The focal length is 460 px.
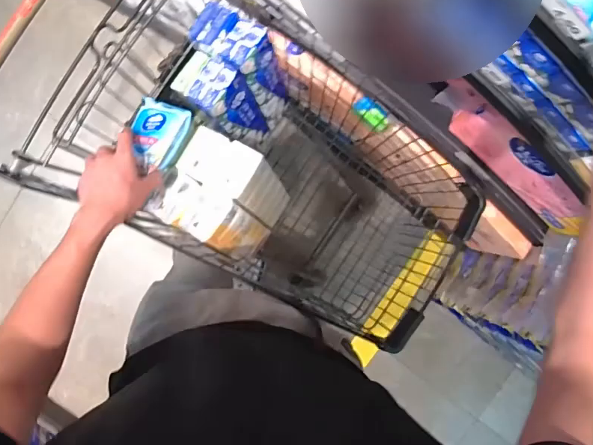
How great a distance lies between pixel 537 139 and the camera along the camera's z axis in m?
0.669

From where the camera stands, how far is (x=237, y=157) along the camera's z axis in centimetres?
65.9

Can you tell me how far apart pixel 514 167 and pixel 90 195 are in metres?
0.803

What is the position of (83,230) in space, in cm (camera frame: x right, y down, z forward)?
(-22.1, 0.6, 44.7)

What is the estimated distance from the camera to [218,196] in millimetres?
659

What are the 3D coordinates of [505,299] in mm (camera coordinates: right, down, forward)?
(527, 179, 1056)

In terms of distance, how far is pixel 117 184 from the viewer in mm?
484

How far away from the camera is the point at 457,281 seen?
1393 mm

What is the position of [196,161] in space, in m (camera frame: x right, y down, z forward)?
(-0.144, -0.090, 0.660)

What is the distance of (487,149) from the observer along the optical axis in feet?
3.013

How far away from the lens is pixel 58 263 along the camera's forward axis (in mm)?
415

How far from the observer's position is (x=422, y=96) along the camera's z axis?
3.158ft

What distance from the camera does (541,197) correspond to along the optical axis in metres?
0.899
